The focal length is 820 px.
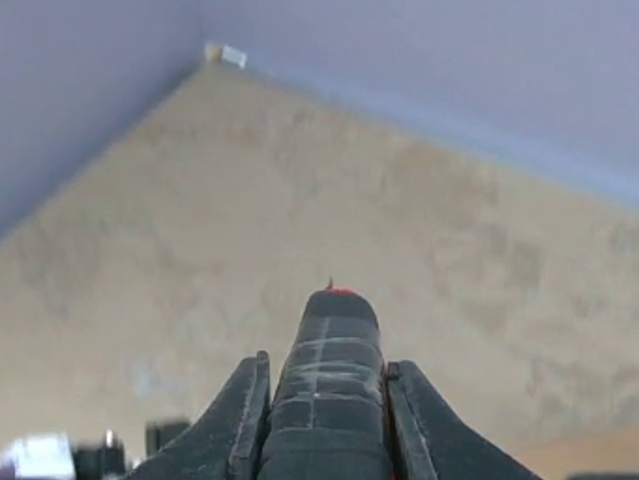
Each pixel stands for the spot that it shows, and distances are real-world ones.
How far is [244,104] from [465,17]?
259mm

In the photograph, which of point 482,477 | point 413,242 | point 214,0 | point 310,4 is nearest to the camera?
point 482,477

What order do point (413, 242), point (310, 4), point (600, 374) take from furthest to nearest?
point (310, 4)
point (413, 242)
point (600, 374)

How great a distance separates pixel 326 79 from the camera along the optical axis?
856mm

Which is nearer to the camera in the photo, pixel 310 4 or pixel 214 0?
pixel 310 4

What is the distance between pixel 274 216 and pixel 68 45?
26.1cm

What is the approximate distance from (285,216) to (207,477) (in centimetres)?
65.3

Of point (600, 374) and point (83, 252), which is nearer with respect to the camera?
point (600, 374)

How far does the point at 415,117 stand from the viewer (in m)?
0.806

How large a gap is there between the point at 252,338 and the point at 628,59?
378 mm

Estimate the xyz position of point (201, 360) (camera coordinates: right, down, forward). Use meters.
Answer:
(-0.092, 0.094, 0.644)

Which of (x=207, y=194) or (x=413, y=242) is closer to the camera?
(x=413, y=242)

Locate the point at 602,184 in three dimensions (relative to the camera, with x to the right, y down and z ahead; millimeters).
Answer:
(255, -50, 722)

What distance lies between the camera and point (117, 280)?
2.325ft

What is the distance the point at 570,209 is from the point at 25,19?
0.512m

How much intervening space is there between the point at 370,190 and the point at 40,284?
0.994ft

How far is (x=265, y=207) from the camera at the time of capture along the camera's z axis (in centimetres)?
74.8

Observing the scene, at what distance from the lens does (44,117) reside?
0.780 meters

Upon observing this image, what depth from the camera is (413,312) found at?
653 millimetres

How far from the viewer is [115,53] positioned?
2.728ft

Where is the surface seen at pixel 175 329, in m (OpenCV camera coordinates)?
(-0.116, 0.071, 0.668)

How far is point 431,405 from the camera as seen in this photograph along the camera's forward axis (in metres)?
0.107

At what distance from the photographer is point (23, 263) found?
28.95 inches
